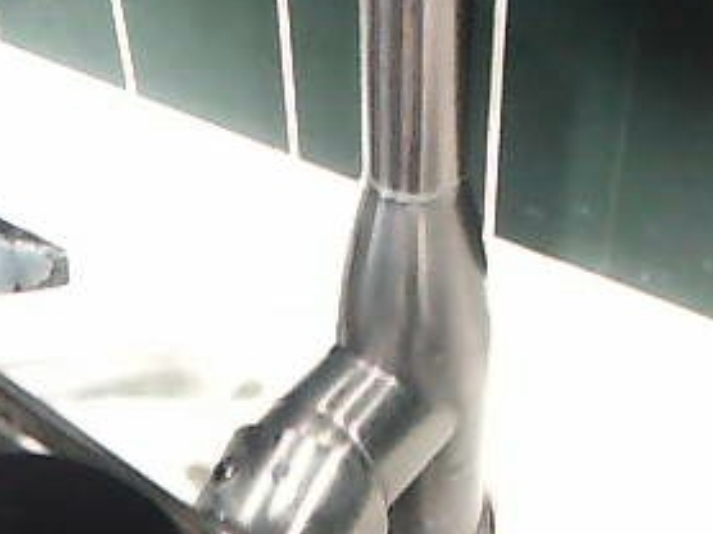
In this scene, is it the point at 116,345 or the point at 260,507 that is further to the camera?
the point at 116,345

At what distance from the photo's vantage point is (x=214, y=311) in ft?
1.423

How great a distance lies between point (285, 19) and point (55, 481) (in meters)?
0.294

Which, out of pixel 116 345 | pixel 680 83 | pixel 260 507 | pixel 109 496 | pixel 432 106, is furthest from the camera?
pixel 116 345

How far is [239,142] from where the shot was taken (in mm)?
418

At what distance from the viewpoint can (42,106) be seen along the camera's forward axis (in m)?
0.459

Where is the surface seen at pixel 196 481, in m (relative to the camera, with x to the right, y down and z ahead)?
(-0.052, 0.068, 0.380)

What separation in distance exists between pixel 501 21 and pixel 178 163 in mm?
155

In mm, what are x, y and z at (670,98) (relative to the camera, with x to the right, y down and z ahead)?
(82, -44, 307)

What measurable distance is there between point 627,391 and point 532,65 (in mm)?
110

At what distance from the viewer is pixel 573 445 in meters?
0.392

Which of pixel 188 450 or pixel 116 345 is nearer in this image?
pixel 188 450

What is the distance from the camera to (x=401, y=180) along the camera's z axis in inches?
10.08

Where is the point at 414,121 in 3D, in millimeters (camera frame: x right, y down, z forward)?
(12, -30, 245)

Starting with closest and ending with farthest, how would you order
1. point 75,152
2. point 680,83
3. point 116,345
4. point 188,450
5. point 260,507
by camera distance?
1. point 260,507
2. point 680,83
3. point 188,450
4. point 116,345
5. point 75,152

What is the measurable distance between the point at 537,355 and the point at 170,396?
125mm

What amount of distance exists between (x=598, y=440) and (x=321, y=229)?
0.373ft

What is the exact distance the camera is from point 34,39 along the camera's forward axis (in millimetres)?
455

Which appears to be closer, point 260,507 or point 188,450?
point 260,507

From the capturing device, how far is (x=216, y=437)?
1.286 feet

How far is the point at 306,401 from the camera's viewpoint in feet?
0.949

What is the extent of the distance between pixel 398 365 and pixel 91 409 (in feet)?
0.505

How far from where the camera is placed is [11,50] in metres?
0.467
